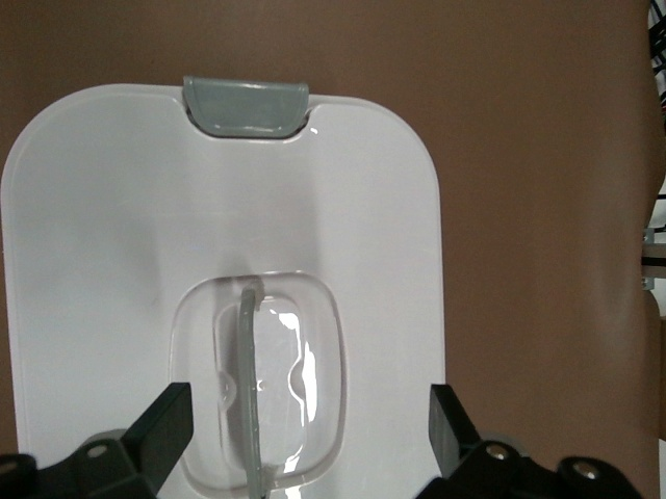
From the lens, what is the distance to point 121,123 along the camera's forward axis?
195mm

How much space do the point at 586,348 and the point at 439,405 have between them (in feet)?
1.470

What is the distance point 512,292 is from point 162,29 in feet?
1.417

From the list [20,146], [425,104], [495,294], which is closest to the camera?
[20,146]

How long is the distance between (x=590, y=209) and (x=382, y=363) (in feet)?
1.262

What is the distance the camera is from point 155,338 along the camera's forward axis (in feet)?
0.676

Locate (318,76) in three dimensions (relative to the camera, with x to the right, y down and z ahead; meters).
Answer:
(-0.016, -0.168, 0.379)

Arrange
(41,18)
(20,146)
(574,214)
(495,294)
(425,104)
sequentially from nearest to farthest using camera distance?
(20,146) < (41,18) < (425,104) < (495,294) < (574,214)

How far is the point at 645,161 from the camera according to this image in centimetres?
50.5

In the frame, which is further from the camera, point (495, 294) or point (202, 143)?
point (495, 294)

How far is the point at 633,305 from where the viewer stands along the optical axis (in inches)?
19.95

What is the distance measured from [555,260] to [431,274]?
29.5 cm

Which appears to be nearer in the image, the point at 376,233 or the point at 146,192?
the point at 146,192

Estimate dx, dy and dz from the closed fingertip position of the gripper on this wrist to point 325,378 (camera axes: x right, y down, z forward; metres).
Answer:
(0.004, 0.010, 0.070)

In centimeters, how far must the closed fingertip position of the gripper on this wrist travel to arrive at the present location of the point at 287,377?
6.6

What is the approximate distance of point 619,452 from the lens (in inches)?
20.06

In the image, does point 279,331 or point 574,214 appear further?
point 574,214

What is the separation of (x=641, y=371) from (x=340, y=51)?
1.764 feet

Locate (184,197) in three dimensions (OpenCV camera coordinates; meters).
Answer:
(-0.077, -0.029, 0.206)

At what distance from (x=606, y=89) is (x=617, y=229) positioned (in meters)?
0.170

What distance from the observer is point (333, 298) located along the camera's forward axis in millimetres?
233

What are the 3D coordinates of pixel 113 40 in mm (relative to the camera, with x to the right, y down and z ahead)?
(-182, -176, 328)

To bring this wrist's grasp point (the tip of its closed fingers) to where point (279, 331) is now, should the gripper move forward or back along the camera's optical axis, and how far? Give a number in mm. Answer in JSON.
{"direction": "forward", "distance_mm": 60}

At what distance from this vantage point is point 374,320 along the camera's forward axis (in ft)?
0.789

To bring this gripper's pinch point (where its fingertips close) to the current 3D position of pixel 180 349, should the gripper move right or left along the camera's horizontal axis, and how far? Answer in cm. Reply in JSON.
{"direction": "left", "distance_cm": 7.1}

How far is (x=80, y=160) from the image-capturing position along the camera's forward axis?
0.627 ft

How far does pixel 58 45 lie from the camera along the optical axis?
0.317m
